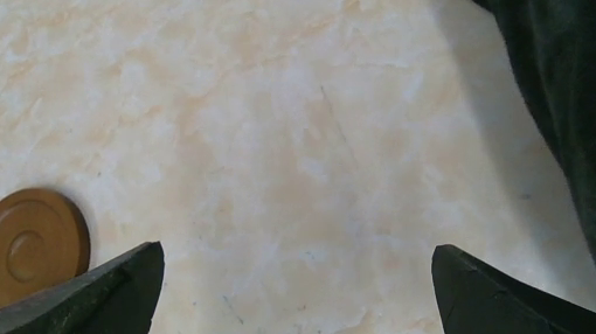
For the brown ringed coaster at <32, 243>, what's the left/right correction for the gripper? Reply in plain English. 21.6 centimetres left, approximately.
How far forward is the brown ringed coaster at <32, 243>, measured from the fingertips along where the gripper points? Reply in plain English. Estimated 11.9 centimetres.
